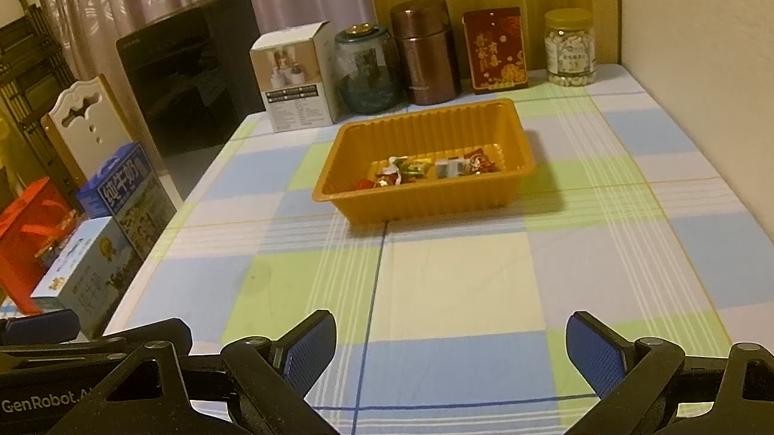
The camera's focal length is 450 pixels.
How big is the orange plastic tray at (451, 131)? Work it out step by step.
Physical size ≈ 26.9 cm
Edge pixels: (319, 177), (530, 148)
Apparent size = √((530 − 319)² + (177 − 148)²) = 213 px
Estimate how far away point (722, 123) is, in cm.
52.8
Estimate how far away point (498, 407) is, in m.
0.344
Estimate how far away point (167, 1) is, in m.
1.456
